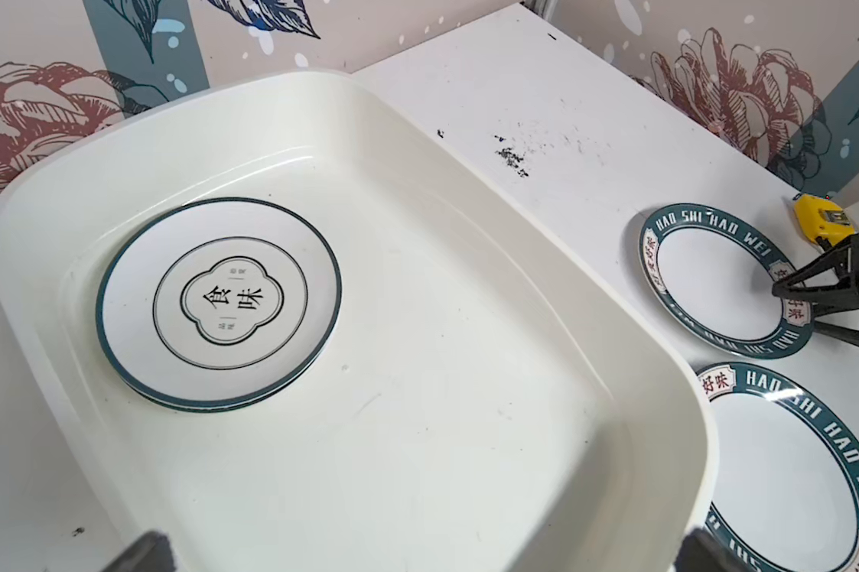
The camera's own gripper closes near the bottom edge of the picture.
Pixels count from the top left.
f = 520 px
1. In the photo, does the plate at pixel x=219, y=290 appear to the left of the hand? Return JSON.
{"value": true}
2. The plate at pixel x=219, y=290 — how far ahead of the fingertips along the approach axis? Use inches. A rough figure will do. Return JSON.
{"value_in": 12}
